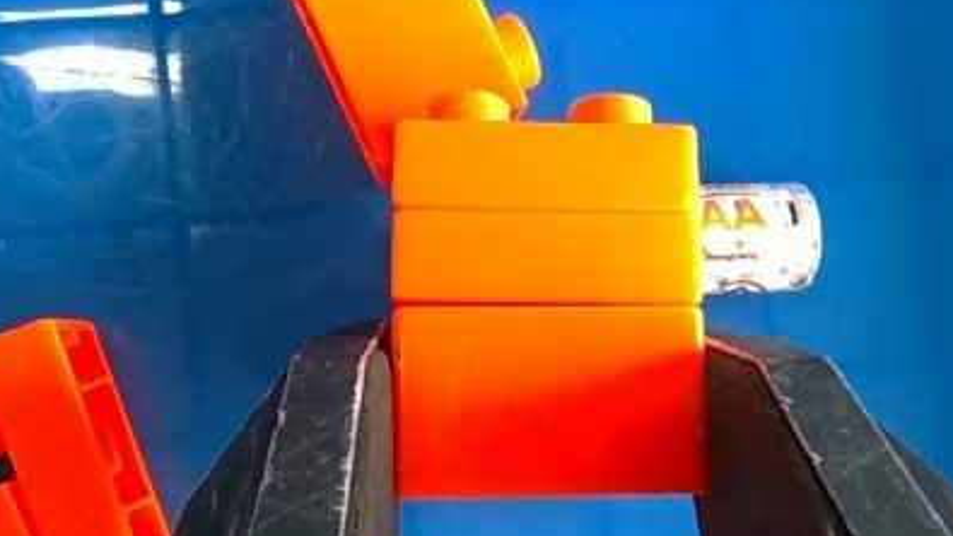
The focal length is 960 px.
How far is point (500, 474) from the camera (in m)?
0.094
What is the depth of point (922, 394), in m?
0.142
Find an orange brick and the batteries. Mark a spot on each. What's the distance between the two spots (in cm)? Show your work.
Orange brick: at (548, 249), depth ~ 9.7 cm
Batteries: at (763, 240), depth ~ 11.4 cm
Difference across the image ~ 2.7 cm
Depth difference = 11.4 - 9.7 = 1.7 cm
Distance = sqrt(difference across the image**2 + depth difference**2) = sqrt(2.7**2 + 1.7**2) = 3.2 cm
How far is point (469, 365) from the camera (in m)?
0.095
